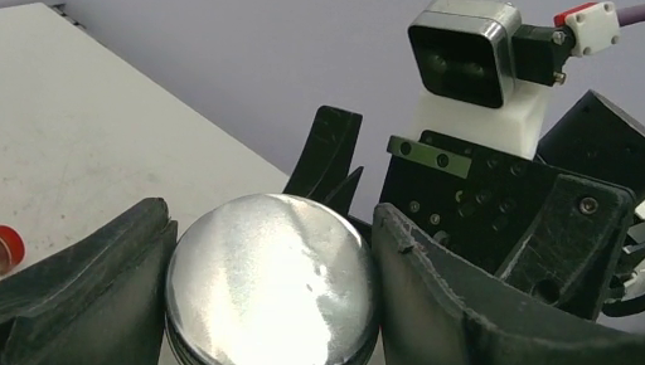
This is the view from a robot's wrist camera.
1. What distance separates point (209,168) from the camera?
The camera is 738 mm from point (209,168).
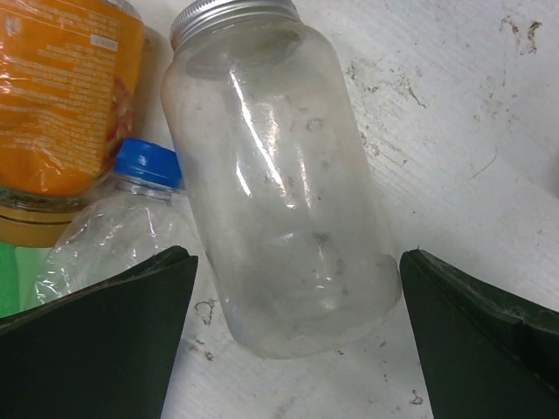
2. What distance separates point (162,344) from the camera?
The camera is 119 mm from point (162,344).
